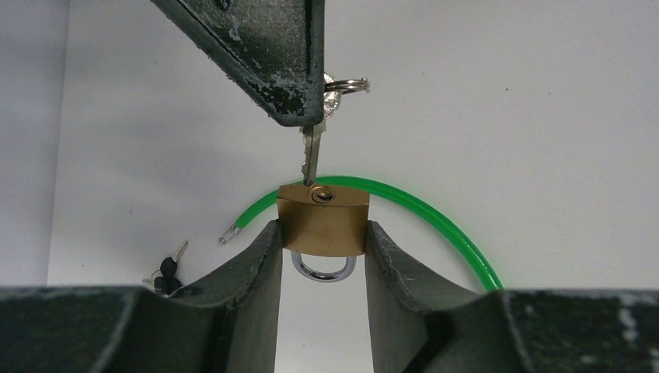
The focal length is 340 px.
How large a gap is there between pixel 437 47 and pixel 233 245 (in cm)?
27.5

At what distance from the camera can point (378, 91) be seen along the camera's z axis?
291mm

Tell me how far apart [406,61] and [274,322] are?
245 millimetres

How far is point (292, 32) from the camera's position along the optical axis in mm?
81

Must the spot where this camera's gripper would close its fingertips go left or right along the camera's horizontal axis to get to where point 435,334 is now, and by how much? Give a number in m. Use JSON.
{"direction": "right", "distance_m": 0.018}

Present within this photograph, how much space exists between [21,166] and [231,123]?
34.4 cm

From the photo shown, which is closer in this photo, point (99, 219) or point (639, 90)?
point (639, 90)

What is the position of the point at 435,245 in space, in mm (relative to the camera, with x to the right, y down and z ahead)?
(85, 48, 272)

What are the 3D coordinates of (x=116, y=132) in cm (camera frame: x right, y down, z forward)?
(-28.5, -7.2, 43.8)

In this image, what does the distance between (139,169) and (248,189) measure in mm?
173

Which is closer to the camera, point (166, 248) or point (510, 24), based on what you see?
point (510, 24)

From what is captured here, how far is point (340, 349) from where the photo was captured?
30.8cm

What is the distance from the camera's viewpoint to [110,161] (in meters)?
0.442

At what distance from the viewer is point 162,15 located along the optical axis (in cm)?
40.0

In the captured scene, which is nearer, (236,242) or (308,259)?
(308,259)

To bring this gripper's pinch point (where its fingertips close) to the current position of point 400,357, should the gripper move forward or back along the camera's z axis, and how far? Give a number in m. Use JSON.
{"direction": "back", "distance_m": 0.078}

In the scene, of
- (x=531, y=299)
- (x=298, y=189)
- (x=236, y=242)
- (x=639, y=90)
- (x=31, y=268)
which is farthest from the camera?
(x=31, y=268)

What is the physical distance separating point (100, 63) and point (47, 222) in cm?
25.5

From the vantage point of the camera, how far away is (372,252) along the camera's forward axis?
0.373 feet

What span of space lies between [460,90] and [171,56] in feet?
1.083

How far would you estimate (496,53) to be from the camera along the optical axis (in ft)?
0.827

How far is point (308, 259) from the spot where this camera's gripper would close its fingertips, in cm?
13.9

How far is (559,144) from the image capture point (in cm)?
23.6

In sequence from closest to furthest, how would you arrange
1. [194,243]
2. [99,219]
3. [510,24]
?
[510,24] < [194,243] < [99,219]

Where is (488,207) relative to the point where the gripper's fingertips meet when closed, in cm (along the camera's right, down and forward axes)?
(12.3, -0.2, 10.6)

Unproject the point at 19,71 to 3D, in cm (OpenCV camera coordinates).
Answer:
(-41.7, -15.5, 44.2)

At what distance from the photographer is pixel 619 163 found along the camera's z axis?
0.223 metres
